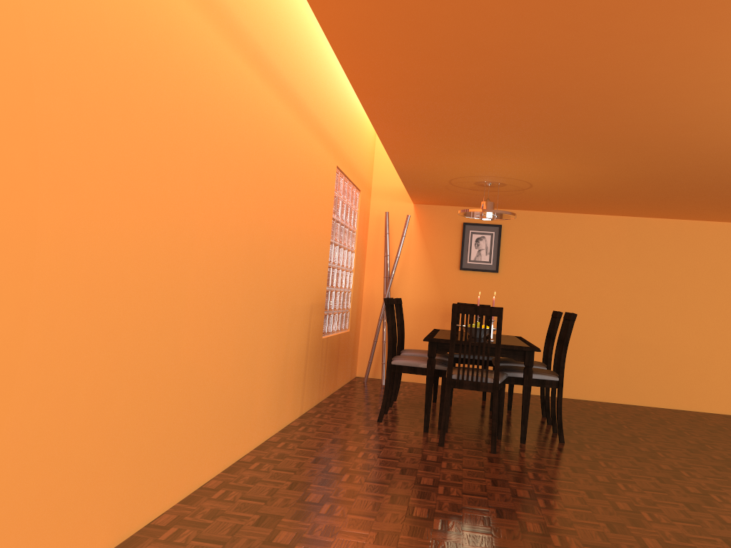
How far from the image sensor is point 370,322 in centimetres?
615

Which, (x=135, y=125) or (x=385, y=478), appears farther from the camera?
(x=385, y=478)

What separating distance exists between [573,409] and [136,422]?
161 inches

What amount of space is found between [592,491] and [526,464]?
45 cm

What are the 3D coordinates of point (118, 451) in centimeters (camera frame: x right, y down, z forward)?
(-73, 52, 187)

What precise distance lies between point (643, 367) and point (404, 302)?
2.25m

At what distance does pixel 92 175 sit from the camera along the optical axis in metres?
1.64

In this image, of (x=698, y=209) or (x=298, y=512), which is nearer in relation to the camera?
(x=298, y=512)

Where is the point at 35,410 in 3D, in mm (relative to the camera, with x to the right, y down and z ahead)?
(-777, 322, 1489)

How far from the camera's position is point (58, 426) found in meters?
1.58

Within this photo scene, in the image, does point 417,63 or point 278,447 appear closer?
point 417,63

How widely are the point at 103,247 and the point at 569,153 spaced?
2.75m

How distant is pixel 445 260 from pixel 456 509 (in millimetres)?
3746

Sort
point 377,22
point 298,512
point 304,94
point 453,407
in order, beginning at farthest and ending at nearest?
point 453,407
point 304,94
point 298,512
point 377,22

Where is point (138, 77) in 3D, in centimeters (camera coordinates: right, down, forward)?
(-65, -57, 183)

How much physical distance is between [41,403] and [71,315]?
0.23 m

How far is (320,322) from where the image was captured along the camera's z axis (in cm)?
440

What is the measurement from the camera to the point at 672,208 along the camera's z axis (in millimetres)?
5210

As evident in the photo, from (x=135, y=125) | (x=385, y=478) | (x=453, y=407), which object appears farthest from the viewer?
(x=453, y=407)

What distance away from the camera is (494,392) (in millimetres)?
3503

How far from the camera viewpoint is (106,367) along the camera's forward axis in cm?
178

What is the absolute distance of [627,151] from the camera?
3.50m

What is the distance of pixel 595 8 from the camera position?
1.87 m
